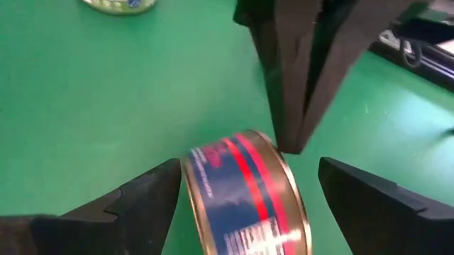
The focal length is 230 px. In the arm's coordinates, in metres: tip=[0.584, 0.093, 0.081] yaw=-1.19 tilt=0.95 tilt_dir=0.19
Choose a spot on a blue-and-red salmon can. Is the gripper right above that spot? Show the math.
Blue-and-red salmon can: at (246, 201)
Where the gripper would land: (253, 166)
Offset right in the image ≈ -0.008 m
Offset up in the image ≈ -0.019 m
Image right, in the arm's axes = (cos(yaw), sin(yaw)) = (cos(-1.19), sin(-1.19)) = (0.372, -0.928)
Image up, in the arm's axes = (-sin(yaw), cos(yaw)) = (0.928, 0.372)
Move = offset right × image right + offset up × image up = -0.008 × (0.372, -0.928) + (-0.019) × (0.928, 0.372) = (-0.021, 0.000) m
Goal = tip + move = (0.584, 0.093) + (-0.021, 0.000) = (0.563, 0.093) m
Length of the move = √((-0.021)² + 0.000²) = 0.021 m
Lined up (within 0.02 m)? 0.021 ≥ 0.02, so no
